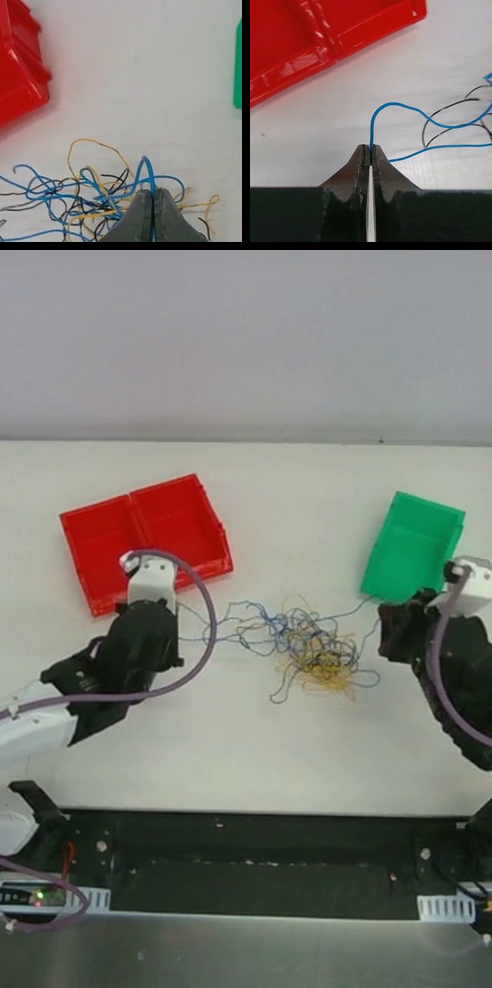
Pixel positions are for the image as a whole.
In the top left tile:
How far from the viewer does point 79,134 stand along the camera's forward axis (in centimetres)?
42.3

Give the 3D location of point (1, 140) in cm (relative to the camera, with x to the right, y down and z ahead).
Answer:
(-14.3, 2.4, 47.8)

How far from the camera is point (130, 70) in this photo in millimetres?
432

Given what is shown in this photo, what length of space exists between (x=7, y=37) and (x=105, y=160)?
0.549ft

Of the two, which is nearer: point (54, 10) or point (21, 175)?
point (21, 175)

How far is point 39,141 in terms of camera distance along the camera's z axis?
1.462 feet

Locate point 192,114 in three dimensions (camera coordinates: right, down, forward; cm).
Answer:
(7.0, -0.6, 36.8)

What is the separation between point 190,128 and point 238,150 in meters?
0.053

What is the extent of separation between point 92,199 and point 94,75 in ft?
0.497

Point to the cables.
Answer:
(73, 196)

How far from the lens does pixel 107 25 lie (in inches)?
19.03

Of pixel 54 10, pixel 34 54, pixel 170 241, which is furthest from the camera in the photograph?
pixel 54 10

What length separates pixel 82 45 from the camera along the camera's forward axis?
1.603 ft

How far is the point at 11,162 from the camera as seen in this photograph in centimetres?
45.2

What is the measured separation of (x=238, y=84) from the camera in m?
0.307

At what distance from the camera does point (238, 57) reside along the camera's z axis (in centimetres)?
29.8

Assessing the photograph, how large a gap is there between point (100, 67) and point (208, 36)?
0.128 m

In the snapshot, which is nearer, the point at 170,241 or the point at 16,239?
the point at 170,241
